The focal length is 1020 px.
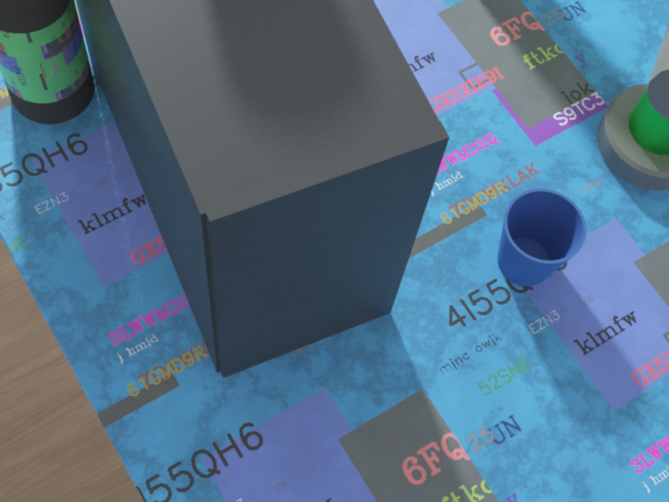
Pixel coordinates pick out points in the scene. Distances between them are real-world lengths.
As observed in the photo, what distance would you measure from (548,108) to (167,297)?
46.3cm

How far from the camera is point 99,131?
106.9 cm

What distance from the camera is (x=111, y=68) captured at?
90.1 cm

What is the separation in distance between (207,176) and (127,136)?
13.44 inches

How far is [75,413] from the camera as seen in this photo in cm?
177.1

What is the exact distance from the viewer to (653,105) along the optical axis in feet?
3.215

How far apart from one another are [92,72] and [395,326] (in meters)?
0.428

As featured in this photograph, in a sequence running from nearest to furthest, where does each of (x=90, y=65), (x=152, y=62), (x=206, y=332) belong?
(x=152, y=62), (x=206, y=332), (x=90, y=65)

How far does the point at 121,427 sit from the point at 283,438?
149 mm

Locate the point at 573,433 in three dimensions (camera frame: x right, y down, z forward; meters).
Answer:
(0.226, 0.173, 0.969)

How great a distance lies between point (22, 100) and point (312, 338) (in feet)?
1.253

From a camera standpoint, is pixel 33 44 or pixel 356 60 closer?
pixel 356 60

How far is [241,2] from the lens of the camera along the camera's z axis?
2.432ft

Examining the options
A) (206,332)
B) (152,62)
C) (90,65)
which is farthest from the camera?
(90,65)

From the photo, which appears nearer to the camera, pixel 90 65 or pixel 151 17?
pixel 151 17

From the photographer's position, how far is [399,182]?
738 mm

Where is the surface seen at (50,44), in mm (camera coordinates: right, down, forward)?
(-265, -193, 956)

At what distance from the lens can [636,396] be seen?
38.94 inches

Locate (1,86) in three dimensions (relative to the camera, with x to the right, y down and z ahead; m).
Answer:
(-0.353, -0.174, 1.083)

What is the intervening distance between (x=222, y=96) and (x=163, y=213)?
236 millimetres

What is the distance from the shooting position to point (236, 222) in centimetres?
68.2

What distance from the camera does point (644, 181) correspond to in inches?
42.18

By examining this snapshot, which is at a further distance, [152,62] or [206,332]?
[206,332]
